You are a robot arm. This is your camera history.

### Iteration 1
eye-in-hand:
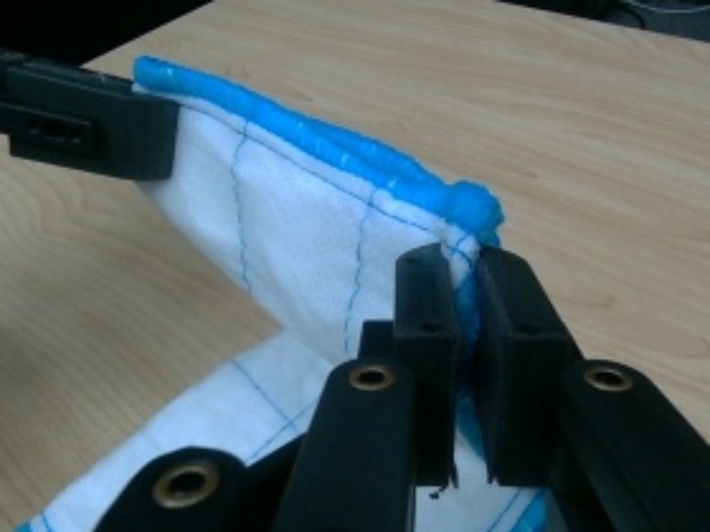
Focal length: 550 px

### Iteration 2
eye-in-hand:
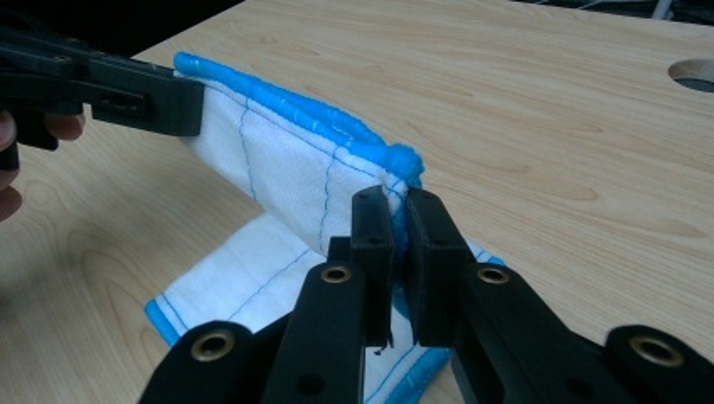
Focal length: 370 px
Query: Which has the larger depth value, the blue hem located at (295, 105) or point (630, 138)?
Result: point (630, 138)
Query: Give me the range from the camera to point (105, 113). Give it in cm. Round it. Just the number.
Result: 14
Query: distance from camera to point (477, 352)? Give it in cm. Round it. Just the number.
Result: 7
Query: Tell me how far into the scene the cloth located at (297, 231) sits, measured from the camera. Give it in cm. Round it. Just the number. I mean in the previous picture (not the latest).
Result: 12
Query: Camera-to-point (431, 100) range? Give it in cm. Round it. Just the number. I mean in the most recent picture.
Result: 31
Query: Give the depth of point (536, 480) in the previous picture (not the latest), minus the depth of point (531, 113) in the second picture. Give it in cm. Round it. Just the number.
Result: -20
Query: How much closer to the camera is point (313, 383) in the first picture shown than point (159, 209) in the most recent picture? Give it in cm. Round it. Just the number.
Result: 5
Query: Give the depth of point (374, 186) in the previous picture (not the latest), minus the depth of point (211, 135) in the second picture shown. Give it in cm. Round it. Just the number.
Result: -4
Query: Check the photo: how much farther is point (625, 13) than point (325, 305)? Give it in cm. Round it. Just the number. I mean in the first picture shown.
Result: 158
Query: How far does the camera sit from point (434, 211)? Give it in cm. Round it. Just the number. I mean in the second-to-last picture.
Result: 10
